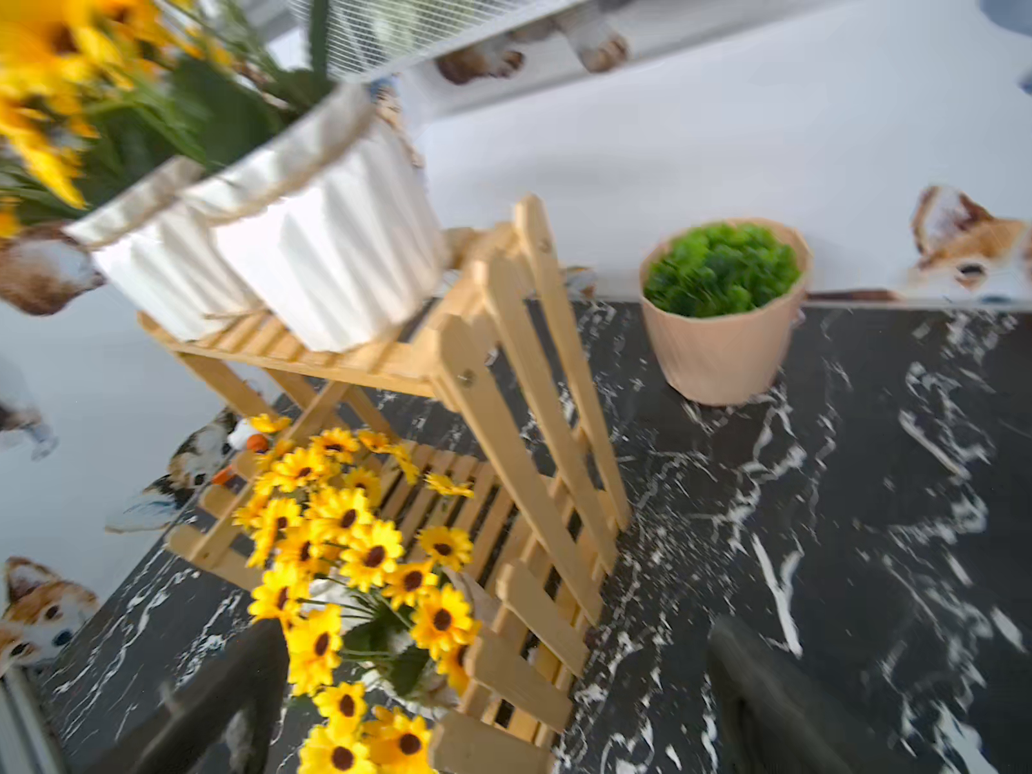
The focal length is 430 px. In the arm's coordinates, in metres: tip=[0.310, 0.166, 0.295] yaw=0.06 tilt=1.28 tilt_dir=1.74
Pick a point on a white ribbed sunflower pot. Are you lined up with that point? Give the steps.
White ribbed sunflower pot: pixel (143, 235)
Going straight down, the gripper lands: below the image
Error right in the image: about -0.189 m
Error up in the image: about 0.196 m
Image right, in the arm's axes = (cos(yaw), sin(yaw)) = (cos(0.06), sin(0.06)) = (0.998, 0.060)
Image up, in the arm's axes = (-sin(yaw), cos(yaw)) = (-0.060, 0.998)
Move = error right * image right + error up * image up = -0.189 * (0.998, 0.060) + 0.196 * (-0.060, 0.998) = (-0.200, 0.184) m
Target = tip + move = (0.310, 0.166) + (-0.200, 0.184) = (0.110, 0.350) m
Distance to move = sqrt((-0.200)^2 + 0.184^2) = 0.272 m
Lined up (within 0.02 m)? 0.272 >= 0.02, so no
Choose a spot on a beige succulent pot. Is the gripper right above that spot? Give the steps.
Beige succulent pot: pixel (719, 356)
Going straight down, the gripper lands: below the image
Error right in the image: about 0.127 m
Error up in the image: about 0.257 m
Image right, in the arm's axes = (cos(yaw), sin(yaw)) = (cos(0.06), sin(0.06)) = (0.998, 0.060)
Image up, in the arm's axes = (-sin(yaw), cos(yaw)) = (-0.060, 0.998)
Move = error right * image right + error up * image up = 0.127 * (0.998, 0.060) + 0.257 * (-0.060, 0.998) = (0.111, 0.264) m
Target = tip + move = (0.310, 0.166) + (0.111, 0.264) = (0.421, 0.430) m
Distance to move = sqrt(0.111^2 + 0.264^2) = 0.286 m
Lined up (within 0.02 m)? 0.286 >= 0.02, so no
